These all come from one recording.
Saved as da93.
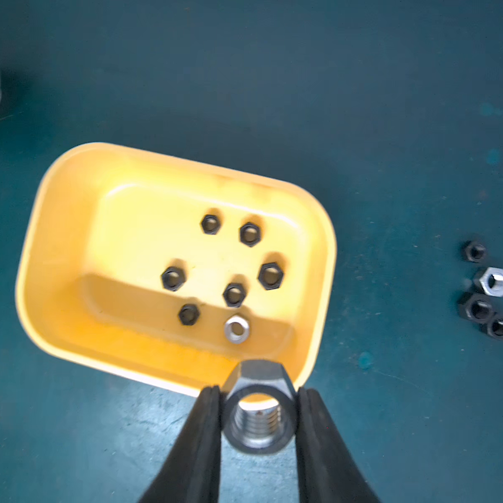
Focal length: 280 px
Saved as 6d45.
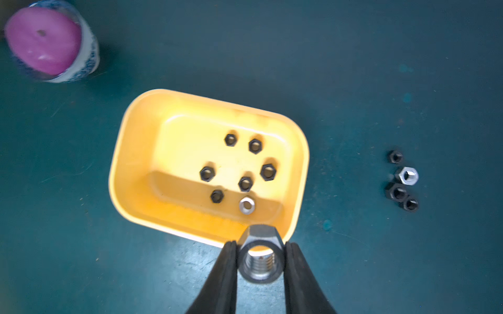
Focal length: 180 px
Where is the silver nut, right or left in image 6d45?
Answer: Right.
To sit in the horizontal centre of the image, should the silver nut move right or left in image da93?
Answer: Left.
